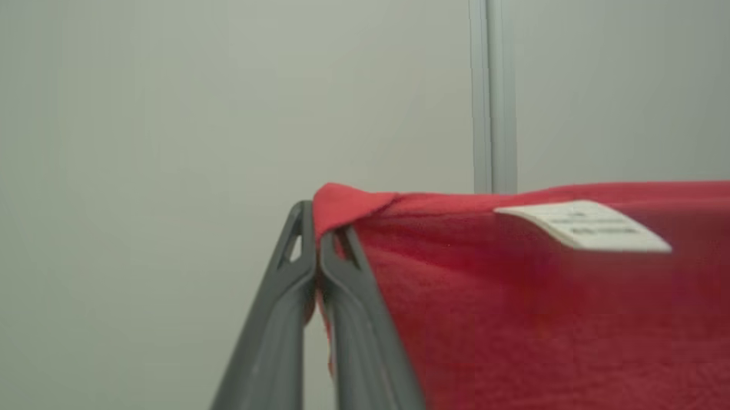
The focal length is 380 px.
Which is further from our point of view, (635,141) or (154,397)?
(635,141)

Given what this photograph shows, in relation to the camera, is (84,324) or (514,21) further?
(514,21)

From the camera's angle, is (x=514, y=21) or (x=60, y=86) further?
(x=514, y=21)

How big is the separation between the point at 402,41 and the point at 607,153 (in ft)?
1.243

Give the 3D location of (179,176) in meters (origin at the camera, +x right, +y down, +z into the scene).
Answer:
(-0.245, -0.038, 0.478)

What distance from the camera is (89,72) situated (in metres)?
0.447

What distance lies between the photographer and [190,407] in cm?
47.9

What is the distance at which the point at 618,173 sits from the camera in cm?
64.0

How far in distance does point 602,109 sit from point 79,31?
0.783 metres

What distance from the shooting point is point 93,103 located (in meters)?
0.449

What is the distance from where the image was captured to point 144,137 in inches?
18.35

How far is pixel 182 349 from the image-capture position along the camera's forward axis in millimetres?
478

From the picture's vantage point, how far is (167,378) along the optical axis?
472 millimetres

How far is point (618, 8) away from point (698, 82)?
195 mm

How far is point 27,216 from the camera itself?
1.400 ft

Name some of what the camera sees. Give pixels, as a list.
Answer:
- red garment [604, 351]
- white label [581, 227]

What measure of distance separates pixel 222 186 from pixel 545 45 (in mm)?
538

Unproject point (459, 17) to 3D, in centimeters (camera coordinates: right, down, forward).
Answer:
(14.6, -28.9, 57.8)
